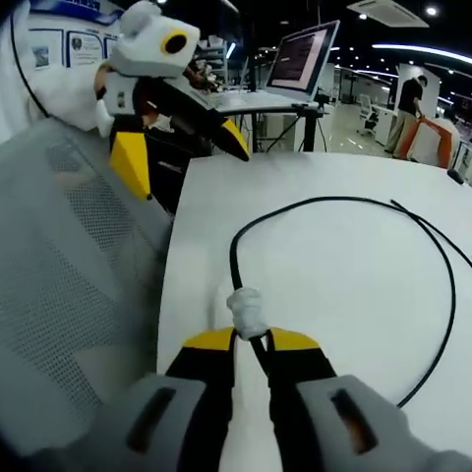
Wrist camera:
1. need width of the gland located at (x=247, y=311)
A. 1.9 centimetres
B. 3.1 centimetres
A
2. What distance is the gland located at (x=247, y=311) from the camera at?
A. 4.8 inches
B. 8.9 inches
A
